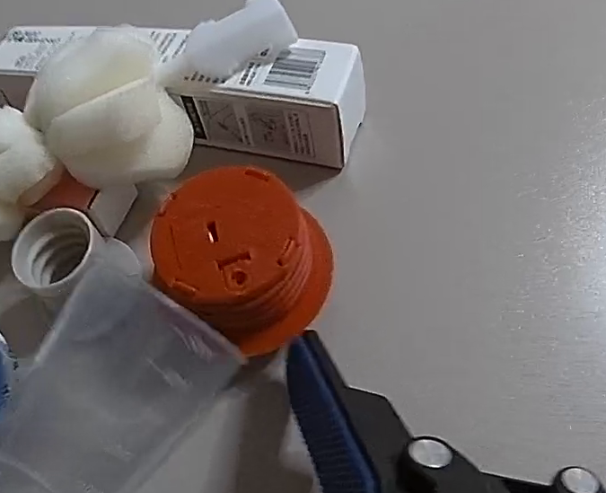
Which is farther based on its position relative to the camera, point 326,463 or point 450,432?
point 450,432

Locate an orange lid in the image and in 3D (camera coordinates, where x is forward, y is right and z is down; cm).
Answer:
(241, 268), at (11.5, -1.3, 0.5)

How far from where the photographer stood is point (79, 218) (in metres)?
0.134

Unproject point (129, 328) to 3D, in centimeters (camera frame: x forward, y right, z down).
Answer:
(11.2, -3.6, 1.8)

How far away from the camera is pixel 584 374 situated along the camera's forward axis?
12.6 cm

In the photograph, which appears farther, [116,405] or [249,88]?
[249,88]

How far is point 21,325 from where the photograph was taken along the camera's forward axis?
0.488 feet

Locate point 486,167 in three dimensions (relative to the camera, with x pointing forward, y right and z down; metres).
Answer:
(0.160, 0.057, -0.022)

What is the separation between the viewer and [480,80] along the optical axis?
7.00 inches

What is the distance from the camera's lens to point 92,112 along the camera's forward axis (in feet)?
0.427

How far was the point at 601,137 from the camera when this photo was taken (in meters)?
0.161

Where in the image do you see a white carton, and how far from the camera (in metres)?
(276, 107), 0.149 metres

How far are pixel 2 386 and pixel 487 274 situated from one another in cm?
12.2

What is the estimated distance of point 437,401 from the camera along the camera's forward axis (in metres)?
0.128

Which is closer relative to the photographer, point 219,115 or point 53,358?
point 53,358

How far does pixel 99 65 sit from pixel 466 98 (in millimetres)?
117

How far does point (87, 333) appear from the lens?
0.361 ft

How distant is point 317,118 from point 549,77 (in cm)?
9.2

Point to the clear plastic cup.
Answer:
(106, 412)

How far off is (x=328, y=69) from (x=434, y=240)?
5.5 centimetres
